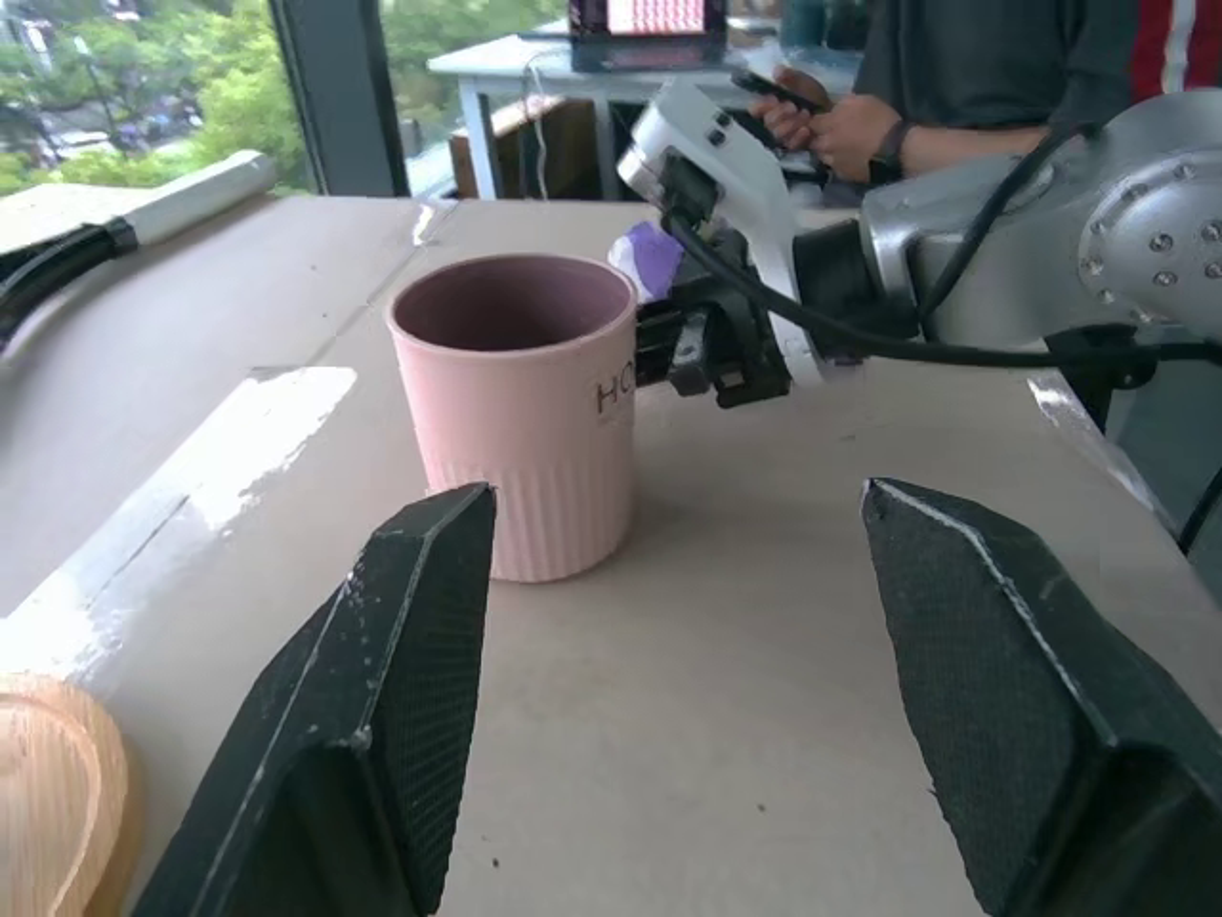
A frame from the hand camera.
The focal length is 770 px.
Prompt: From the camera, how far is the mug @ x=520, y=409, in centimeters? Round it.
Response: 22 cm, roughly.

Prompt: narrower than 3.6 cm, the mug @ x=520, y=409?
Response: no

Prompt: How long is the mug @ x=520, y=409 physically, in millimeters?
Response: Around 114 mm, longest side.

